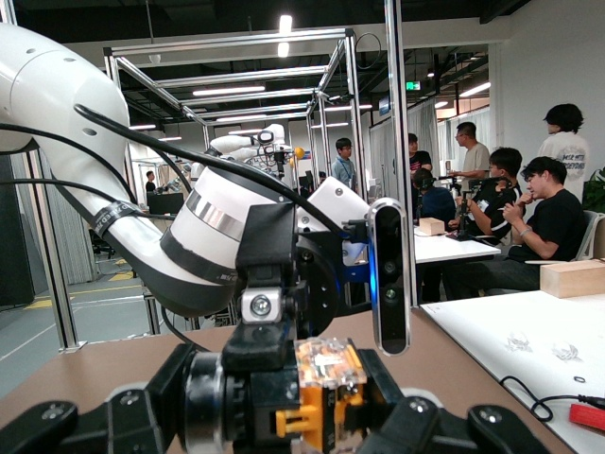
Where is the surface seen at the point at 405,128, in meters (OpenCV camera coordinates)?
(0.325, -0.325, 1.182)

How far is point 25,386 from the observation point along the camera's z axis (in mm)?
984

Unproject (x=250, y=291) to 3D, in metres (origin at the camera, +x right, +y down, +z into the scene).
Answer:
(-0.022, 0.026, 0.153)

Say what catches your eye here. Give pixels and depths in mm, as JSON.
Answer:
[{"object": "switch", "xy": [328, 392], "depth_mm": 122}]

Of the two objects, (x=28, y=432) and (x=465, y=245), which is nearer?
(x=28, y=432)

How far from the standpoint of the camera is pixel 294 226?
182 millimetres

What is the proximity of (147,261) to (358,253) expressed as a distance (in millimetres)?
194

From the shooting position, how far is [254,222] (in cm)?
19.1

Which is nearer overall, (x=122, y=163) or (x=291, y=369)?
(x=291, y=369)

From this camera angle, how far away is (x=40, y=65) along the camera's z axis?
37.1 centimetres

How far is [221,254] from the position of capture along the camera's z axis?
0.311 metres

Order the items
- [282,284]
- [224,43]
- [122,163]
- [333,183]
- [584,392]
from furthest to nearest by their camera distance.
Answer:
[224,43] → [584,392] → [122,163] → [333,183] → [282,284]

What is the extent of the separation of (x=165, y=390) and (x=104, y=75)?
0.399 m

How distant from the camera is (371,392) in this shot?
0.125 meters

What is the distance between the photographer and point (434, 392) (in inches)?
31.04

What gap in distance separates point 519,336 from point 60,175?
3.607 ft

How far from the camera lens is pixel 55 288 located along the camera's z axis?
3.806ft

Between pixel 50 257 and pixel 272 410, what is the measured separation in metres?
1.292
